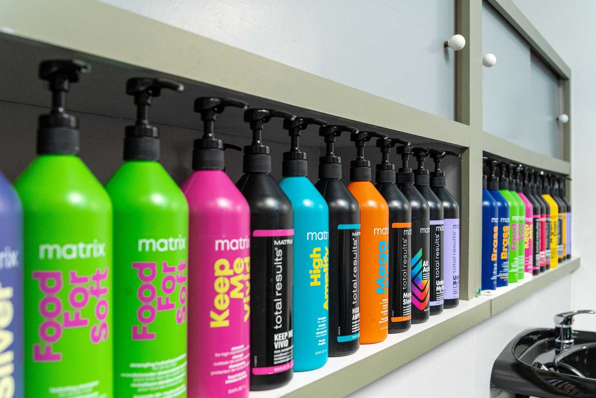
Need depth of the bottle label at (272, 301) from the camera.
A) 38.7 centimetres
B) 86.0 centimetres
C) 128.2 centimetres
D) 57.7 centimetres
B)
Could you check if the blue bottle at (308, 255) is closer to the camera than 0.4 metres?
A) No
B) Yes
A)
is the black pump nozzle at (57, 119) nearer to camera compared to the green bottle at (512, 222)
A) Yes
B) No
A)
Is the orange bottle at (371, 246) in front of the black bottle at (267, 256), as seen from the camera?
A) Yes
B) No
B)
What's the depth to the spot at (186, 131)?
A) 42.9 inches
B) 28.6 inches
A)
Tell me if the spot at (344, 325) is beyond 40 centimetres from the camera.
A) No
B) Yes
B)
